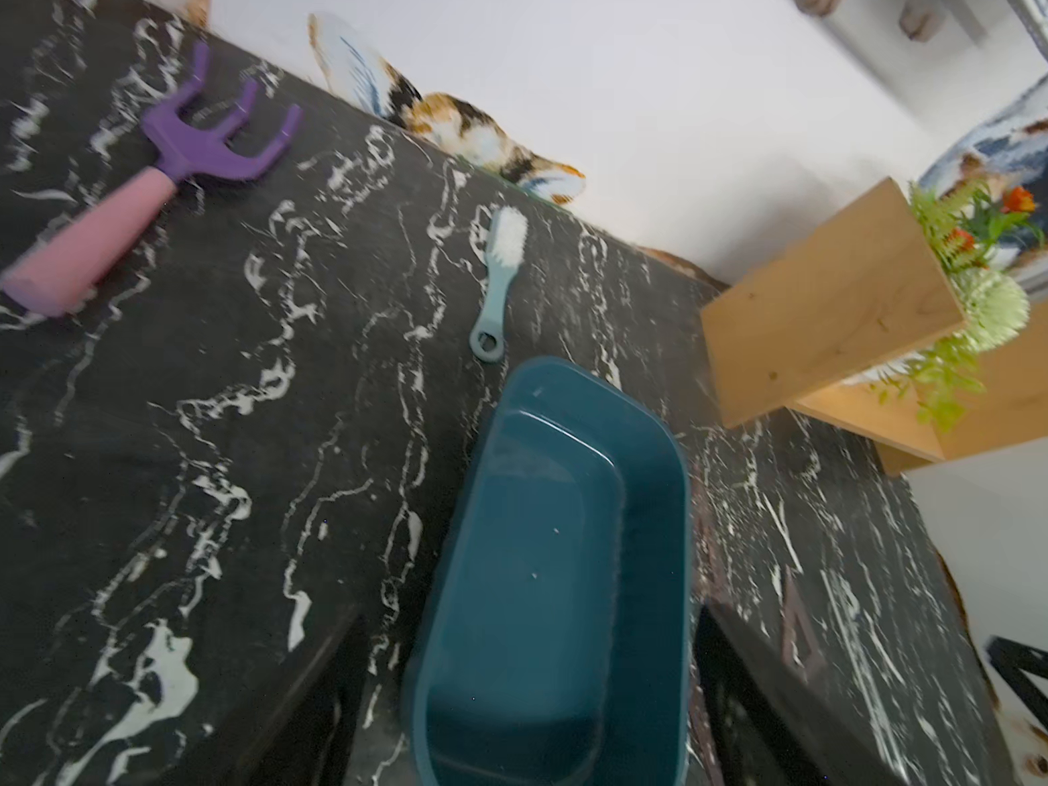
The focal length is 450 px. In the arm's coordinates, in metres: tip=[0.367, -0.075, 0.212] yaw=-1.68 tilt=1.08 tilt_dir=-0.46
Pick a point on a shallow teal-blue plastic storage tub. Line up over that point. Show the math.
Shallow teal-blue plastic storage tub: pixel (547, 670)
Where the gripper would land: (336, 637)
Offset right in the image ~ 0.134 m
Offset up in the image ~ -0.018 m
Image right, in the arm's axes = (cos(yaw), sin(yaw)) = (cos(-1.68), sin(-1.68)) = (-0.109, -0.994)
Image up, in the arm's axes = (-sin(yaw), cos(yaw)) = (0.994, -0.109)
Move = offset right * image right + offset up * image up = 0.134 * (-0.109, -0.994) + (-0.018) * (0.994, -0.109) = (-0.032, -0.131) m
New position = tip + move = (0.367, -0.075) + (-0.032, -0.131) = (0.335, -0.206) m
Length of the move = sqrt((-0.032)**2 + (-0.131)**2) = 0.135 m
Lined up to begin with (within 0.02 m)? 0.135 >= 0.02, so no
